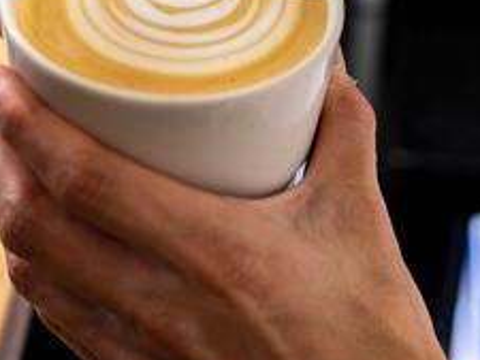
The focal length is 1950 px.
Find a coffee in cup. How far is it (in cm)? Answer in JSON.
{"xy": [176, 5], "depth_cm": 55.7}
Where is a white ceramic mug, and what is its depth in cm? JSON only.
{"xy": [137, 118], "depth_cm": 51.0}
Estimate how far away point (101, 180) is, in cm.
51.4
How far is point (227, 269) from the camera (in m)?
0.525
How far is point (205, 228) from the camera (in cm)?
52.2
